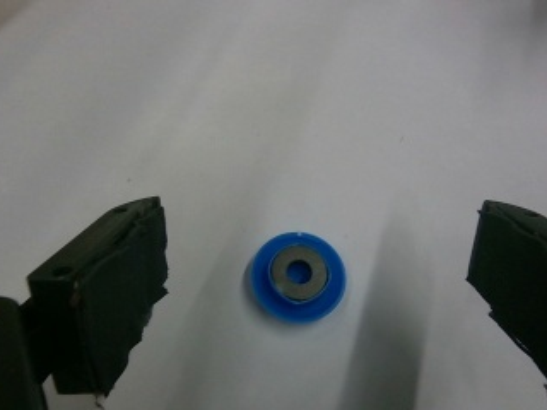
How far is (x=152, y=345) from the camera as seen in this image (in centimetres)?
10.8

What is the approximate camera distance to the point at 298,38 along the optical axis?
180 millimetres

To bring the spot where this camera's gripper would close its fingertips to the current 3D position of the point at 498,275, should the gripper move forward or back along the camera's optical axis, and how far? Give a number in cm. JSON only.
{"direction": "back", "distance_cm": 3.0}

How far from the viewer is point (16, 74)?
15.7 cm

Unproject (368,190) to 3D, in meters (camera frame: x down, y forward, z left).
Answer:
(-0.006, 0.139, -0.036)

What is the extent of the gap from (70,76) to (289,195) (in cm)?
10.8

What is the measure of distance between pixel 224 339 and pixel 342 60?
0.441 feet

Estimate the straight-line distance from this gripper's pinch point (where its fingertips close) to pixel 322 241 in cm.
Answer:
1.1

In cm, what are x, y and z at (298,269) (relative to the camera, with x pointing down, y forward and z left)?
(2.0, 11.7, -0.8)

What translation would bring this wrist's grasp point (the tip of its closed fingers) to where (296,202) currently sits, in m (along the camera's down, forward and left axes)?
(-0.007, 0.023, 0.005)

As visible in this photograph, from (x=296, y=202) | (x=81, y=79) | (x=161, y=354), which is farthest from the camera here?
(x=81, y=79)

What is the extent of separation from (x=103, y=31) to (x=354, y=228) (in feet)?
0.482

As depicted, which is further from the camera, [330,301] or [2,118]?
[2,118]

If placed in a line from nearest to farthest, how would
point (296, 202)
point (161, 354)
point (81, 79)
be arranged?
point (161, 354) → point (296, 202) → point (81, 79)

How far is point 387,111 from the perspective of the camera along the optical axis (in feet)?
0.524

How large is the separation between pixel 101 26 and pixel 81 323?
163 mm

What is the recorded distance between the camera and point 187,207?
131mm

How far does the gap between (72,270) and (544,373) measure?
0.291 ft

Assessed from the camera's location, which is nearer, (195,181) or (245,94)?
(195,181)

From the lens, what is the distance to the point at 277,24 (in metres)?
0.184

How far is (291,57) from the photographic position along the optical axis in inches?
6.81

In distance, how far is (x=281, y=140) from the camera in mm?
148

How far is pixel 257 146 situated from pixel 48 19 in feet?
0.400

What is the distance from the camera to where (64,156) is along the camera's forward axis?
0.139 metres

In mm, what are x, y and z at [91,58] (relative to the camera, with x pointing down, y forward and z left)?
(-65, 165, 80)

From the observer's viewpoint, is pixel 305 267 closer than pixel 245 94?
Yes

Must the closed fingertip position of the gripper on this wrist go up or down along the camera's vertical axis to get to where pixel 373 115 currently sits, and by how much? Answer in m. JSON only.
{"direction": "up", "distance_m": 0.045}
